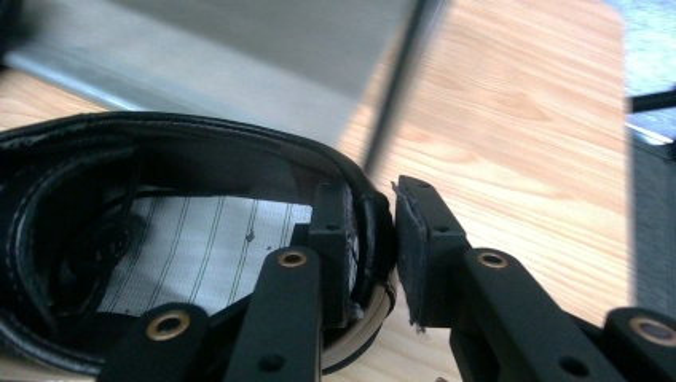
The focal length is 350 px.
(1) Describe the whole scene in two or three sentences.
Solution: Black gripper fingers sit on either side of the rim of a black, padded item that looks like a shoe, with a pale striped lining inside. Behind it is a light wood-grain surface with a flat grey object on it. A patch of blue-grey is visible beyond the edge of the surface at the right.
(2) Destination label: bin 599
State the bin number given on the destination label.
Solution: Bin 599
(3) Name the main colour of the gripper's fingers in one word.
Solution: Black
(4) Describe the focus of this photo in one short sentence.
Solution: The image is somewhat soft, with the background looking blurry.
(5) What distance separates the striped insole at [200, 239] from pixel [659, 116] (centimetres)? Reply in plain English.
Solution: The vector from the striped insole at [200, 239] to pixel [659, 116] has a length of 149.2 cm.
(6) Depth reading at the striped insole at [200, 239] (centimetres)? Reply in plain English.
Solution: The camera's distance to the striped insole at [200, 239] comes out to 17.8 cm.
